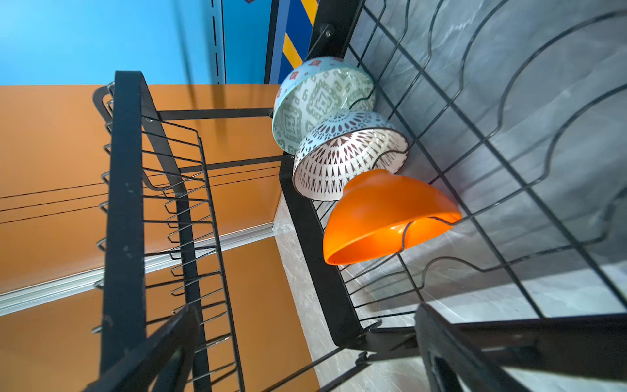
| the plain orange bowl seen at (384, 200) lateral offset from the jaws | Right 2 in. |
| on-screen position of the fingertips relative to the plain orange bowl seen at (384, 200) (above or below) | Below. |
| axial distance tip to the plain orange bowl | 3 in. |
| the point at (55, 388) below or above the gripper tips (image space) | Below. |
